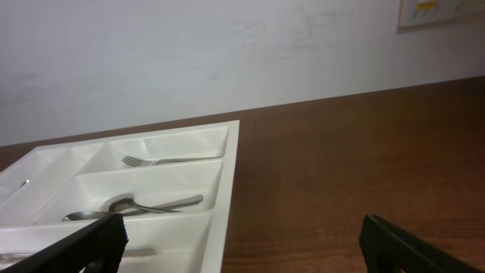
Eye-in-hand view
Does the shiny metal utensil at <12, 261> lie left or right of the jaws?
The shiny metal utensil at <12, 261>? left.
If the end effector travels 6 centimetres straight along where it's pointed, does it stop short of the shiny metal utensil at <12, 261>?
Yes
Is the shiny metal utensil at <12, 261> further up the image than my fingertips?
No.
